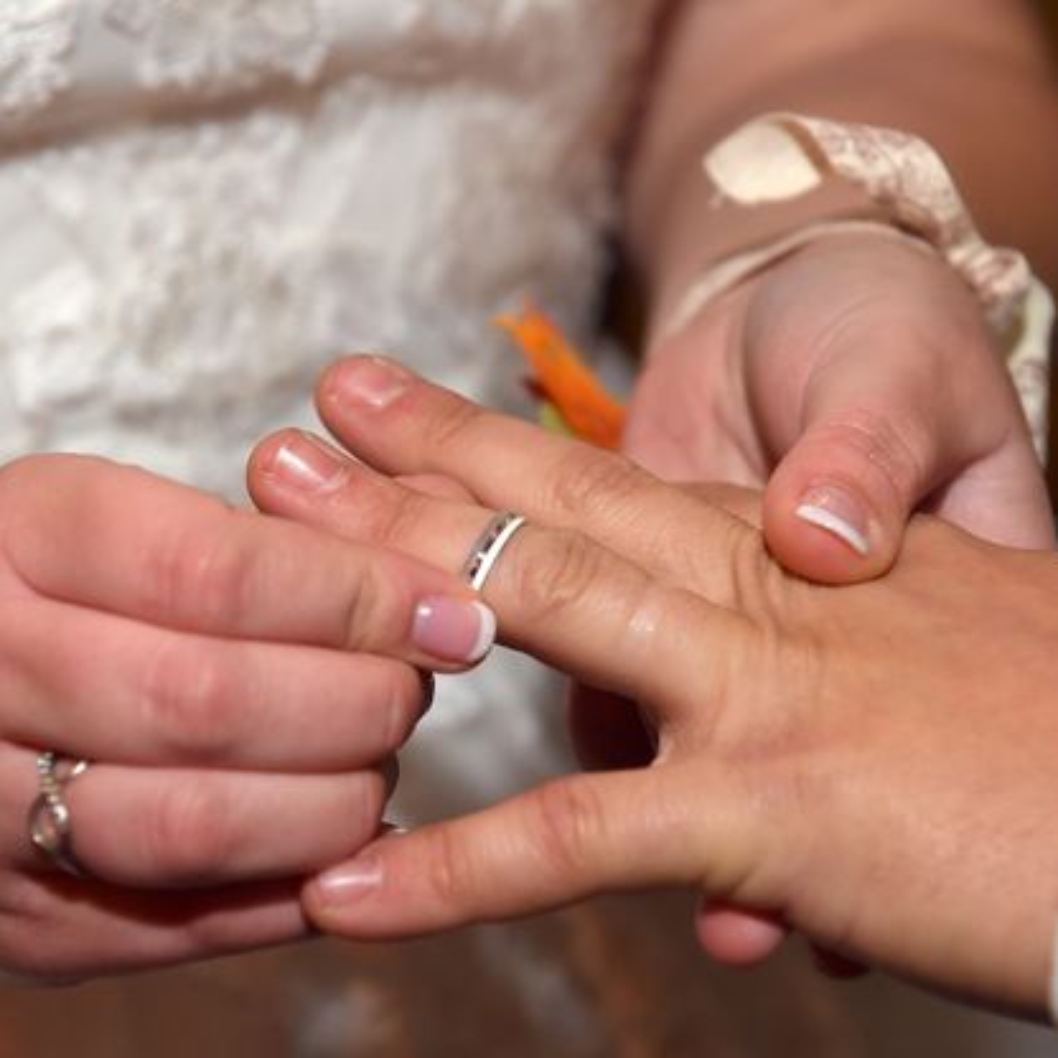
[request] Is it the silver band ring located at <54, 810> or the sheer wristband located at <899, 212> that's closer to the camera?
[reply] the silver band ring
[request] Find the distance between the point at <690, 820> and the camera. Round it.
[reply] 54 centimeters
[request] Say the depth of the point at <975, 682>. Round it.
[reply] 55 centimeters
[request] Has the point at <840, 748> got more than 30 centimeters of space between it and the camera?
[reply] yep
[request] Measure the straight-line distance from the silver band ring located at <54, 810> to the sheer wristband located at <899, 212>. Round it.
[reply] 23 centimeters
